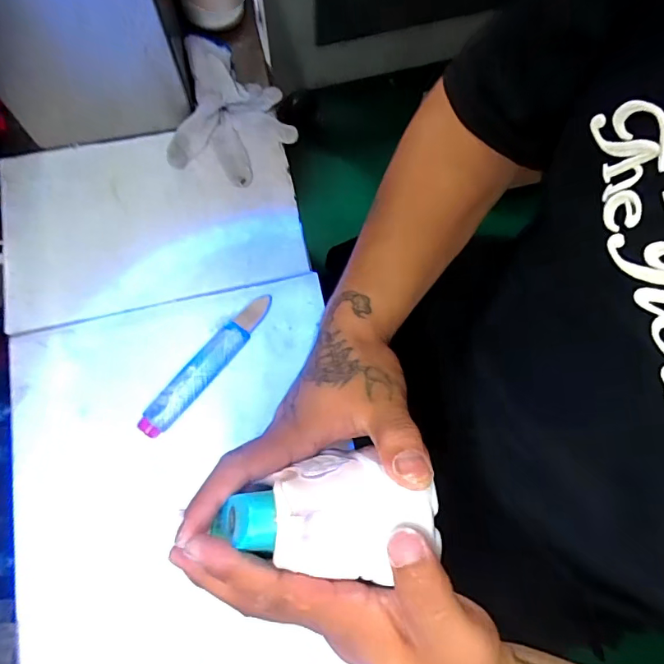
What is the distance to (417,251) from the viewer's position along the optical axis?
13.36 inches

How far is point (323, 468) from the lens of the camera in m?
0.254

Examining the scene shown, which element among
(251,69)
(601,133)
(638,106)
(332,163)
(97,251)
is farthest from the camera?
(332,163)

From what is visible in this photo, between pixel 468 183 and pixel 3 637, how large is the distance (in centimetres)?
49.7

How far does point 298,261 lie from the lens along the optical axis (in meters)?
0.487

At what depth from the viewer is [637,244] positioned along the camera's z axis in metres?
0.224

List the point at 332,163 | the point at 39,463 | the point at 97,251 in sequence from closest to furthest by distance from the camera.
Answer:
the point at 39,463, the point at 97,251, the point at 332,163

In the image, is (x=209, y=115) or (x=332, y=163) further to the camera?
(x=332, y=163)

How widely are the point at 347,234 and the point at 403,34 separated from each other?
525mm

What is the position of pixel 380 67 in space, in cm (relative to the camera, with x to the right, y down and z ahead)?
(13.6, -73.5, 134.3)

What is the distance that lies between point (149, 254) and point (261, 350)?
15.3 centimetres

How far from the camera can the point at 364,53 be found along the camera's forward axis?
4.112ft

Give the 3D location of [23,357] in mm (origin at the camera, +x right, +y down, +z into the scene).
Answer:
(-287, 23, 449)

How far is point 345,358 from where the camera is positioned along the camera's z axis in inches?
11.90

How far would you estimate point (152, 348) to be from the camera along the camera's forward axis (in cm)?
46.0

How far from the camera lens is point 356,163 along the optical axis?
51.51 inches

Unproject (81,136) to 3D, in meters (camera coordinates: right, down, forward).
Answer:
(-0.263, -0.206, 0.508)

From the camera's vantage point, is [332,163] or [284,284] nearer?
[284,284]

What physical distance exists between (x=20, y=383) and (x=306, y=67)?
1.101 metres

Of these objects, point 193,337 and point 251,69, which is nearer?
point 193,337

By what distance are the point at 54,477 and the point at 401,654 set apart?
0.340 metres

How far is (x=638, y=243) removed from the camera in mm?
224

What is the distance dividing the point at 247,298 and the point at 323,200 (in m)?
0.798
